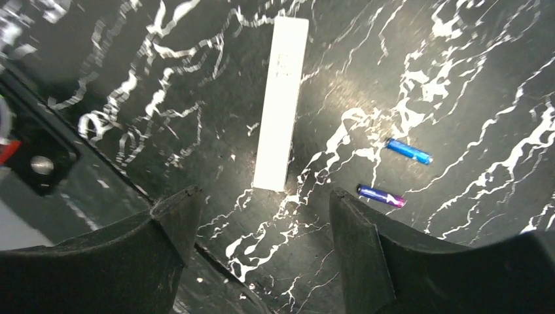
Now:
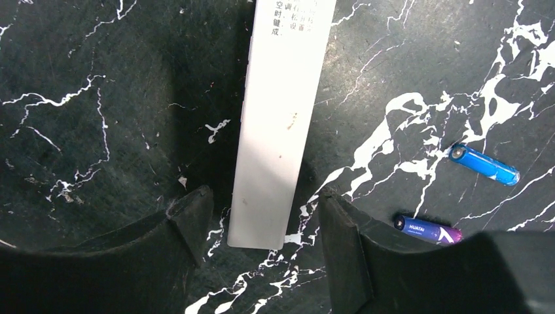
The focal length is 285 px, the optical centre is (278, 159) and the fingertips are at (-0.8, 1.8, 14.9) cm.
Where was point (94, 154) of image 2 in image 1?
[192, 140]
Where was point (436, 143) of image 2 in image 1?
[376, 138]
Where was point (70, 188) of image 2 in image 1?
[178, 159]
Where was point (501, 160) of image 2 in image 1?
[421, 150]
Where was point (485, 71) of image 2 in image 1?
[396, 97]
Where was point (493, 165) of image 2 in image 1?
[417, 153]
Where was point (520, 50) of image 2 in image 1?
[414, 85]
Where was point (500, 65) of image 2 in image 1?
[404, 93]
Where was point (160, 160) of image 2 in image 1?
[223, 144]
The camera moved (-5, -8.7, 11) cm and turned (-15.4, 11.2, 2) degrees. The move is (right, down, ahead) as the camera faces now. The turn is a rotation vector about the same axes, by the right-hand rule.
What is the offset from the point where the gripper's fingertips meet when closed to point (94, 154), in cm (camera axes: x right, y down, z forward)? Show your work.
Match in image 1: (192, 140)
Lens distortion: small
With the camera's turn undone = (192, 140) rotated by (15.4, -11.2, -2) degrees = (117, 59)
Parallax in y = 59 - 154 = -95 px
Pixels from centre = 59 - 159 = -100 px
Depth = (focal length * move down - pixels from centre * move ahead) / parallax = (285 * (-8.7) - (-100) * 11) / (-95) = (-2479.5 - (-1100)) / (-95) = -1379.5 / (-95) = 14.5 cm
Right of the camera = (x - centre x) * depth / focal length = (94 - 278) * 14.5 / 285 = -9.4 cm
Down from the camera = (y - centre y) * depth / focal length = (154 - 159) * 14.5 / 285 = -0.3 cm
Offset = (right, down, depth) - fingertips = (-9.4, -0.3, 14.5) - (-0.8, 1.8, 14.9) = (-8.6, -2.1, -0.4) cm
If I closed now, would that point be between the fingertips? no
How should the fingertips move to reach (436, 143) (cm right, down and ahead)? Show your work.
Match in image 1: (376, 138)
Lens distortion: small
With the camera's turn undone = (376, 138) rotated by (15.4, -11.2, -2) degrees = (318, 58)
Parallax in x = 318 - 436 = -118 px
Pixels from centre = 318 - 278 = 40 px
Depth = (focal length * move right - pixels from centre * move ahead) / parallax = (285 * (-5) - 40 * 11) / (-118) = (-1425 - 440) / (-118) = -1865 / (-118) = 15.8 cm
Right of the camera = (x - centre x) * depth / focal length = (436 - 278) * 15.8 / 285 = 8.8 cm
Down from the camera = (y - centre y) * depth / focal length = (143 - 159) * 15.8 / 285 = -0.9 cm
Offset = (right, down, depth) - fingertips = (8.8, -0.9, 15.8) - (-0.8, 1.8, 14.9) = (9.6, -2.7, 0.9) cm
If I closed now, would that point be between the fingertips? no
